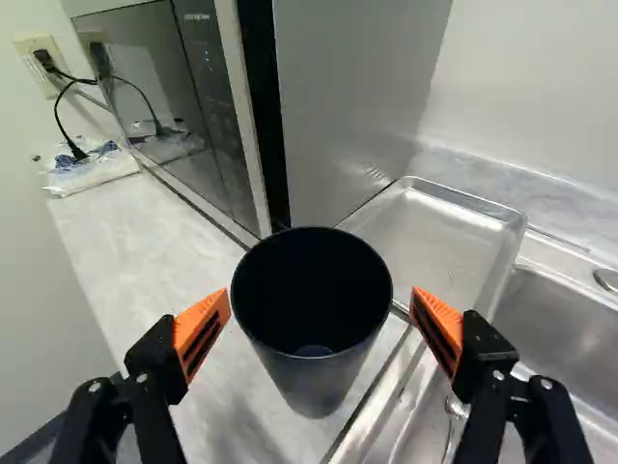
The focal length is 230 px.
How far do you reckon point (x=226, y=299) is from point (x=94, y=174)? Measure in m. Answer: I'd say 0.541 m.
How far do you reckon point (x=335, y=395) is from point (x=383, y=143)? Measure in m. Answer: I'd say 0.346 m.
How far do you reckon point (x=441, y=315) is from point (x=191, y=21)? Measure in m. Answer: I'd say 0.267 m.
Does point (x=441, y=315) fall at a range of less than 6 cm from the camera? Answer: No.
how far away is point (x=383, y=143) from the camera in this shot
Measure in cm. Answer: The camera is 36.5 cm from point (x=383, y=143).
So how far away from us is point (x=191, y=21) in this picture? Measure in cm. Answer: The depth is 16.5 cm.
